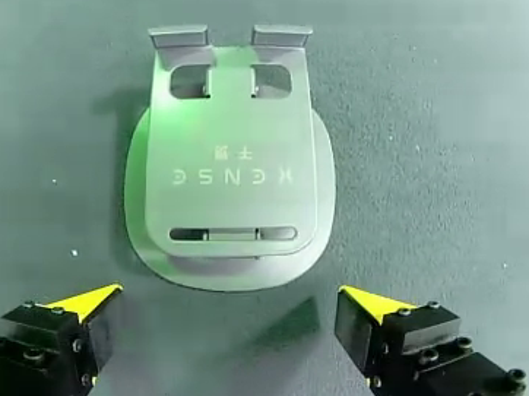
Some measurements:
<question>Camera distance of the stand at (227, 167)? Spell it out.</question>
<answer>ten centimetres</answer>
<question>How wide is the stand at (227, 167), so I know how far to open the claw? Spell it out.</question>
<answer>eight centimetres</answer>
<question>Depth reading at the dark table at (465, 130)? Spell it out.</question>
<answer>thirteen centimetres</answer>
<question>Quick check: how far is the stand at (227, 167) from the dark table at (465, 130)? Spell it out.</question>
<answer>thirteen centimetres</answer>
